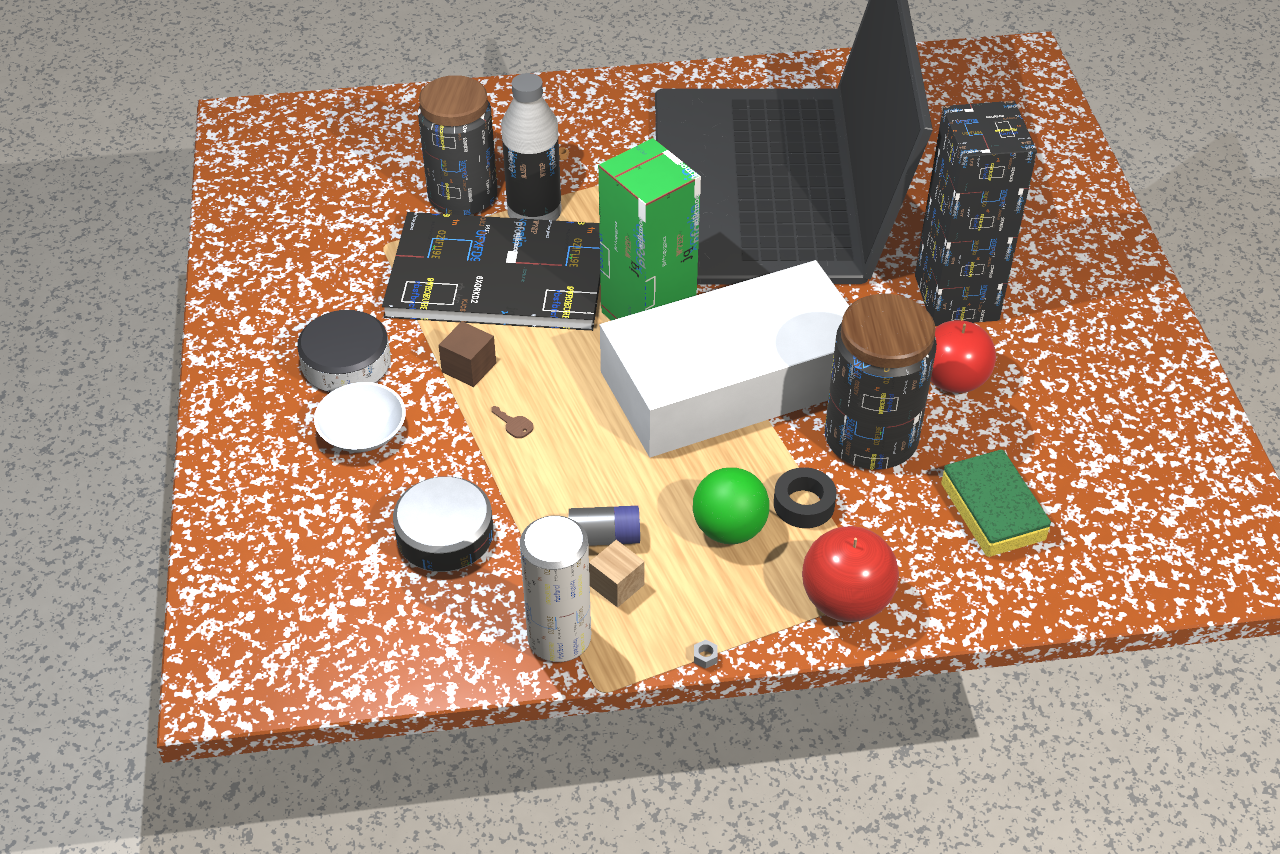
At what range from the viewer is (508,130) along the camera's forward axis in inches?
65.94

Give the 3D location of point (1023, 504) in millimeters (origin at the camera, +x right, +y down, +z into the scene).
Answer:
(334, 68, 1477)

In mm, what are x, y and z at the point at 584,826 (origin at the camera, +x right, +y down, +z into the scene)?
(-70, 501, 2126)

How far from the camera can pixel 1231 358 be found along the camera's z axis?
8.781 feet

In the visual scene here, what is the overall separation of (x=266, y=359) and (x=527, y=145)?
0.33 m

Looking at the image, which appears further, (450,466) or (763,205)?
(763,205)

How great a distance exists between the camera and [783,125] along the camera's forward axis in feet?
6.07

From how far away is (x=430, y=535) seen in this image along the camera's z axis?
1.44m

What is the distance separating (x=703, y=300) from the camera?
158.9 centimetres

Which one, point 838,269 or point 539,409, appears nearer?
point 539,409

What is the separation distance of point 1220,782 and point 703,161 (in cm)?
106.4

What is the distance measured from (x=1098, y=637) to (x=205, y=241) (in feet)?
3.17

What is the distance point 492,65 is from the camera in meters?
3.19

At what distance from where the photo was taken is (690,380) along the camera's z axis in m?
1.52

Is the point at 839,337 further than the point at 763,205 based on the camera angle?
No

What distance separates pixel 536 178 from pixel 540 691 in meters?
0.57

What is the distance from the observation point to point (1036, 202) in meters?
1.78
